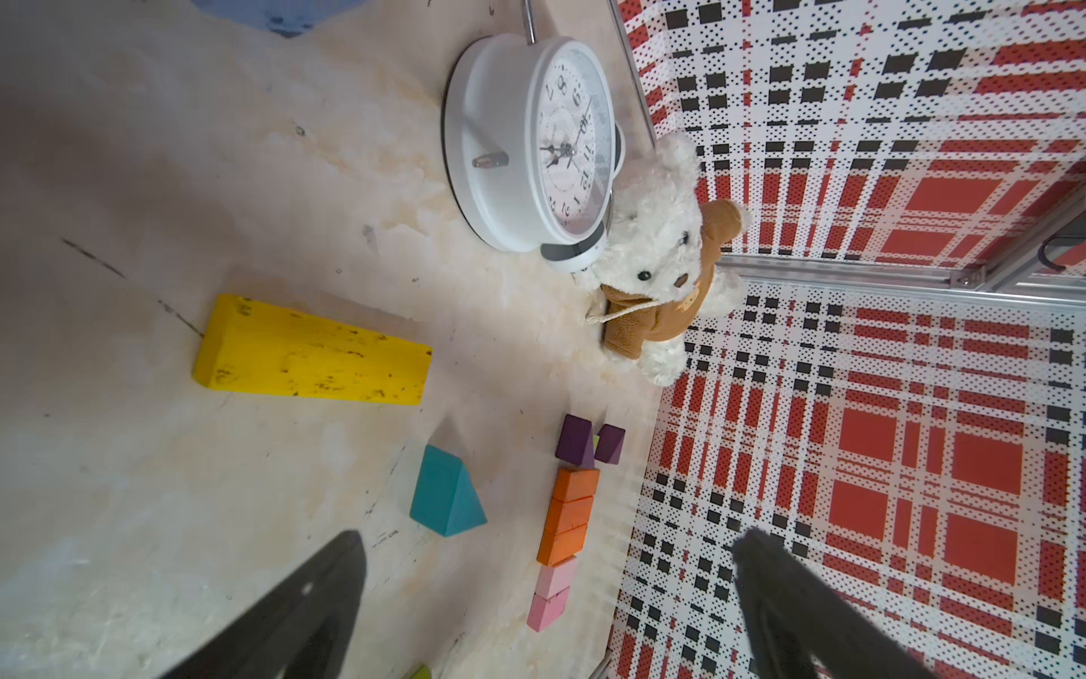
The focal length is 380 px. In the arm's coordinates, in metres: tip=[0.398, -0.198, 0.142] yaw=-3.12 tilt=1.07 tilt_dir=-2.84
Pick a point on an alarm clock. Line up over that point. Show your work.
Alarm clock: pixel (529, 130)
Where the gripper would land: (279, 434)
Offset right in the picture: about 0.098 m
Offset up in the picture: about 0.120 m
Picture right, in the arm's axes = (cos(yaw), sin(yaw)) = (cos(-3.12), sin(-3.12)) = (-1.000, -0.022)
Picture up, in the arm's axes = (-sin(yaw), cos(yaw)) = (0.022, -1.000)
Move = offset right * picture right + offset up * picture up = 0.098 * (-1.000, -0.022) + 0.120 * (0.022, -1.000) = (-0.095, -0.122) m
Goal = tip + move = (0.398, -0.198) + (-0.095, -0.122) = (0.303, -0.320) m
Distance to move = sqrt((-0.095)^2 + (-0.122)^2) = 0.155 m
Lined up before moving (within 0.02 m)? 0.155 >= 0.02, so no
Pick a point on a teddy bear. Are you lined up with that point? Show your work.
Teddy bear: pixel (658, 274)
Where the gripper would land: (279, 434)
Offset right in the picture: about 0.267 m
Offset up in the picture: about 0.045 m
Picture right, in the arm's axes = (cos(yaw), sin(yaw)) = (cos(-3.12), sin(-3.12)) = (-1.000, -0.022)
Picture up, in the arm's axes = (-sin(yaw), cos(yaw)) = (0.022, -1.000)
Move = offset right * picture right + offset up * picture up = 0.267 * (-1.000, -0.022) + 0.045 * (0.022, -1.000) = (-0.266, -0.051) m
Goal = tip + move = (0.398, -0.198) + (-0.266, -0.051) = (0.132, -0.249) m
Distance to move = sqrt((-0.266)^2 + (-0.051)^2) = 0.271 m
Lined up (within 0.02 m)? 0.271 >= 0.02, so no
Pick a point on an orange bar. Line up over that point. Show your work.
Orange bar: pixel (567, 515)
Where the gripper would land: (279, 434)
Offset right in the picture: about 0.239 m
Offset up in the picture: about -0.184 m
Picture right, in the arm's axes = (cos(yaw), sin(yaw)) = (cos(-3.12), sin(-3.12)) = (-1.000, -0.022)
Picture up, in the arm's axes = (-sin(yaw), cos(yaw)) = (0.022, -1.000)
Move = offset right * picture right + offset up * picture up = 0.239 * (-1.000, -0.022) + (-0.184) * (0.022, -1.000) = (-0.243, 0.179) m
Goal = tip + move = (0.398, -0.198) + (-0.243, 0.179) = (0.155, -0.019) m
Distance to move = sqrt((-0.243)^2 + 0.179^2) = 0.302 m
Lined up before moving (within 0.02 m)? 0.302 >= 0.02, so no
